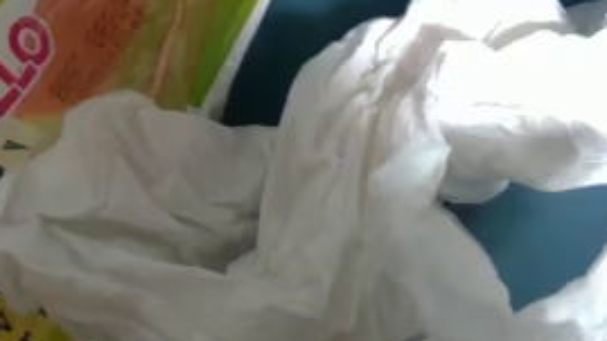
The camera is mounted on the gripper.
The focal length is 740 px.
> what is distance between pixel column 199, row 35 and pixel column 495, row 163
Answer in meters. Just the number.
0.05
> Give me the range from the camera to pixel column 549, row 220. Answer in meters. Just the number.
0.12
> Compute the norm of the vector from pixel column 418, row 242 to pixel column 143, row 95. Answer in meters. Just the number.
0.05
> Need depth of pixel column 508, row 127 from the camera. Answer in meters. Just the number.
0.10
> Can you tell how far pixel column 244, row 272 is from the camera in meters? Just the number.
0.11
> Work out how far pixel column 508, row 127 is from pixel column 549, row 220. Answer in meters. Just the number.
0.03
